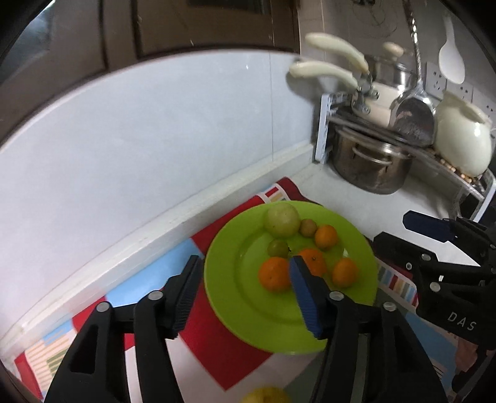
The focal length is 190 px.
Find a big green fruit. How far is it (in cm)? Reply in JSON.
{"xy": [281, 219], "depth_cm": 24.3}
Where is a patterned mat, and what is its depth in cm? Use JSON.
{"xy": [217, 350], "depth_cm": 16.3}
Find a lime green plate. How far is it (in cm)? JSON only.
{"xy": [236, 298], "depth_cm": 19.8}
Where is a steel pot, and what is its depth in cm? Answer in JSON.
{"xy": [369, 164], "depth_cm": 29.7}
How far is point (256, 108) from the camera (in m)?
0.26
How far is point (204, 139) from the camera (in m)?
0.23
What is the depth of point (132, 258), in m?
0.21
